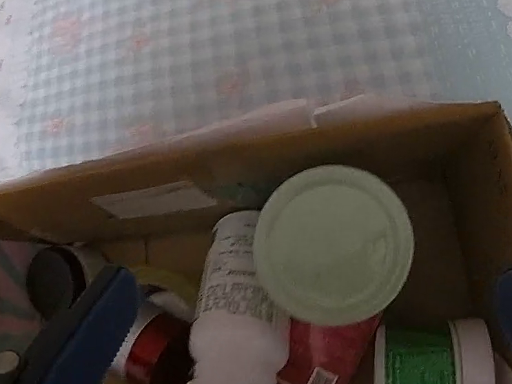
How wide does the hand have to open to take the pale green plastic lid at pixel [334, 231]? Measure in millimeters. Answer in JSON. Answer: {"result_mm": 67}
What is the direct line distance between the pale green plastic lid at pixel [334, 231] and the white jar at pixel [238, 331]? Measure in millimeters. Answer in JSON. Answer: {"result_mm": 63}
